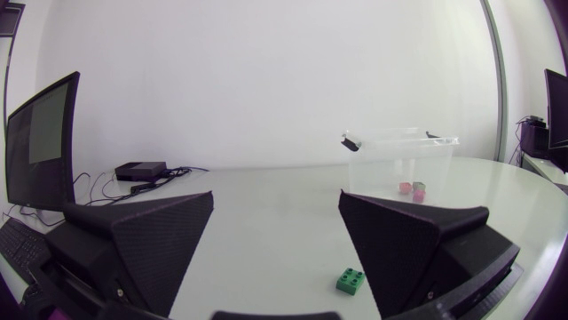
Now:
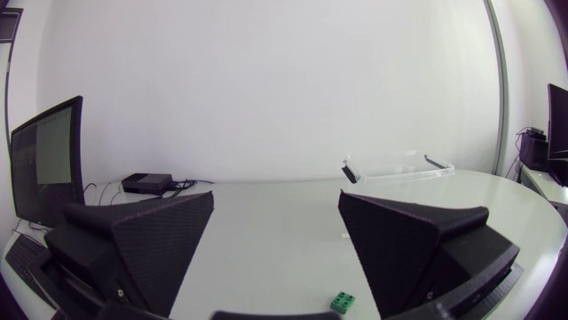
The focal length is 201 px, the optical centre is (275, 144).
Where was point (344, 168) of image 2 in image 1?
[344, 141]
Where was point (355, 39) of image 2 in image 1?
[350, 25]
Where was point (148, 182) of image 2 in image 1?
[141, 168]
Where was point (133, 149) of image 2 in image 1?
[128, 138]
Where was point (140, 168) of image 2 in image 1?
[134, 157]
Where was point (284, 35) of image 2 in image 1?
[280, 20]
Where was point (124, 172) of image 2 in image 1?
[118, 161]
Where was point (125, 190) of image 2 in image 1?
[118, 179]
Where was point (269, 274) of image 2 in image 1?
[264, 253]
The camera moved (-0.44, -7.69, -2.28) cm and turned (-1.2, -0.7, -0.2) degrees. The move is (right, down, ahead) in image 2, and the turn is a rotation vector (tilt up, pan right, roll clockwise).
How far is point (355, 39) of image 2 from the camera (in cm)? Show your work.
Same point in image 1: (350, 25)
Lens distortion: too large to triangulate
Estimated depth ≈ 69.3 cm
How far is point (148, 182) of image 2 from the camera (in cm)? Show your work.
Same point in image 1: (141, 168)
Lens distortion: too large to triangulate
Estimated depth ≈ 71.5 cm
